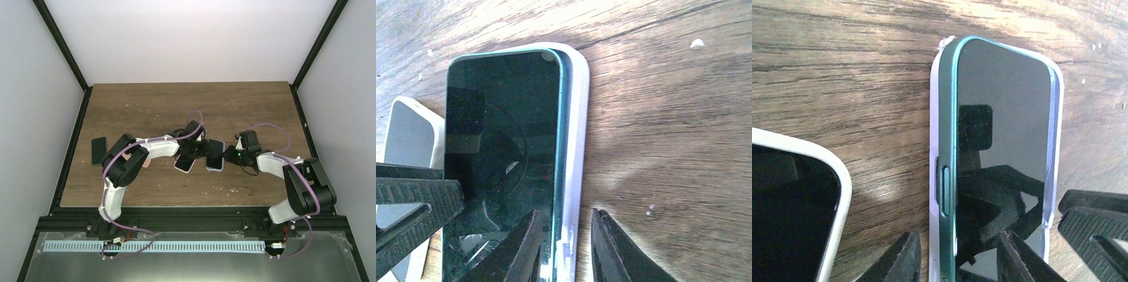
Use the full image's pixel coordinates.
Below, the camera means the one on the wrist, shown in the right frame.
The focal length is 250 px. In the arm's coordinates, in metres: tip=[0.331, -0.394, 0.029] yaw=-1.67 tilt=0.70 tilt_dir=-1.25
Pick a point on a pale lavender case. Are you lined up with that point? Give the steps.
Pale lavender case: at (935, 127)
Spot straight below the gripper: (959, 245)
Offset right in the picture ≈ -0.003 m
Offset up in the picture ≈ 0.045 m
Picture right, in the arm's axes = (cos(yaw), sin(yaw)) = (cos(-1.67), sin(-1.67)) = (-0.099, -0.995)
Picture up, in the arm's axes = (-sin(yaw), cos(yaw)) = (0.995, -0.099)
Move = offset right × picture right + offset up × picture up = -0.003 × (-0.099, -0.995) + 0.045 × (0.995, -0.099) = (0.045, -0.001) m
New position = tip + move = (0.331, -0.394) + (0.045, -0.001) = (0.376, -0.395) m
Length of the move = √(0.045² + (-0.001)²) = 0.045 m
Lined up (within 0.02 m)? 0.045 ≥ 0.02, so no
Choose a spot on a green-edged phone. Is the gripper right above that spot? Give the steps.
Green-edged phone: at (1005, 114)
Spot straight below the gripper: (959, 245)
Offset right in the picture ≈ 0.024 m
Offset up in the picture ≈ 0.049 m
Picture right, in the arm's axes = (cos(yaw), sin(yaw)) = (cos(-1.67), sin(-1.67)) = (-0.099, -0.995)
Picture up, in the arm's axes = (-sin(yaw), cos(yaw)) = (0.995, -0.099)
Move = offset right × picture right + offset up × picture up = 0.024 × (-0.099, -0.995) + 0.049 × (0.995, -0.099) = (0.046, -0.029) m
New position = tip + move = (0.331, -0.394) + (0.046, -0.029) = (0.377, -0.423) m
Length of the move = √(0.046² + (-0.029)²) = 0.054 m
Lined up (within 0.02 m)? 0.054 ≥ 0.02, so no
